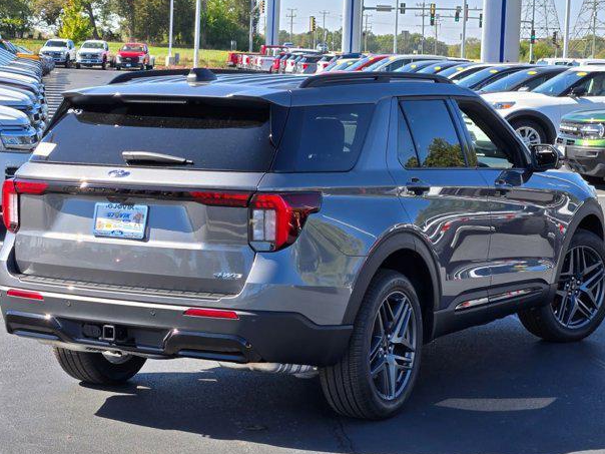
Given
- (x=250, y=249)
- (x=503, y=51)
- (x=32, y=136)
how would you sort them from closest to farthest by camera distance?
1. (x=250, y=249)
2. (x=32, y=136)
3. (x=503, y=51)

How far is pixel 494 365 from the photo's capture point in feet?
24.2

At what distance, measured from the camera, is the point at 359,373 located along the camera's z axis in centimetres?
570

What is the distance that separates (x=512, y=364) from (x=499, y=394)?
79cm

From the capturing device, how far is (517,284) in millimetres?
7185

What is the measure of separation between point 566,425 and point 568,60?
3829 centimetres

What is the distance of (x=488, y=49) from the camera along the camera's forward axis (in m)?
42.3

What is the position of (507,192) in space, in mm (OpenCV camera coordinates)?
(1225, -204, 7059)

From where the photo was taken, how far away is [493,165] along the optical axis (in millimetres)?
7254

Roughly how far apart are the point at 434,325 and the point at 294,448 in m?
1.24

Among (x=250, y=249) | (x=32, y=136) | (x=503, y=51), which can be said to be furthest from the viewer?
(x=503, y=51)

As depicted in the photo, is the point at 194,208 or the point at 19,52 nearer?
the point at 194,208

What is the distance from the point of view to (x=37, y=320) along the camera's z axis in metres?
5.69

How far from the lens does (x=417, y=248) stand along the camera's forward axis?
6.13m

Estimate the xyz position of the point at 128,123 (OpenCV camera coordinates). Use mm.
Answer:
(-841, -499, 5710)

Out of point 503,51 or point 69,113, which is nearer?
point 69,113

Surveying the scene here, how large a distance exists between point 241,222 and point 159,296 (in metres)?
0.51

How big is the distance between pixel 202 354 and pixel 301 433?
753 mm

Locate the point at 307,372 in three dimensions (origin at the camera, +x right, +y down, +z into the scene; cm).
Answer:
(2, 69, 561)

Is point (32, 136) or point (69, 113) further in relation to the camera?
point (32, 136)

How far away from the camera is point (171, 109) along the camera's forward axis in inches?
222

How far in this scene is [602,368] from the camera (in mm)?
7303

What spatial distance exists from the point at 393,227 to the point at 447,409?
1.11 m
